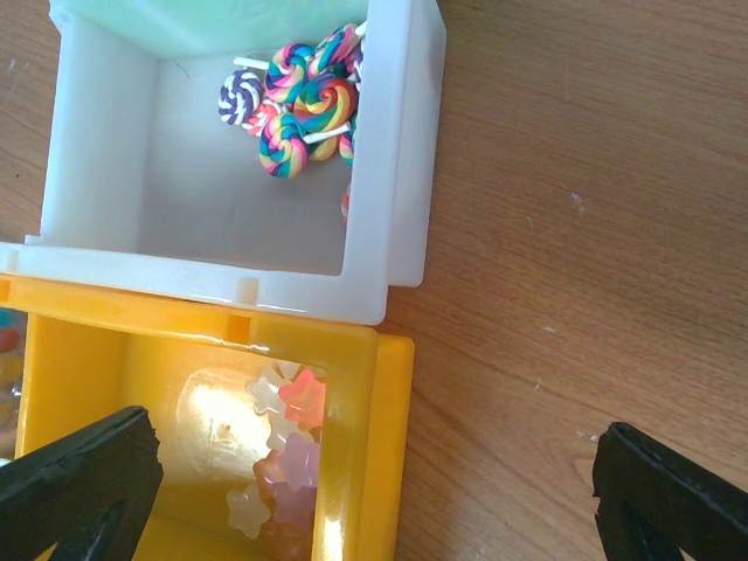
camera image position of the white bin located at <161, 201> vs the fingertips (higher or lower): higher
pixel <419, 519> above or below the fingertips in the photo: below
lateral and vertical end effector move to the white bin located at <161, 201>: 108mm to the left and 9mm up
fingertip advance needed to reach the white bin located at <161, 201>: 145mm
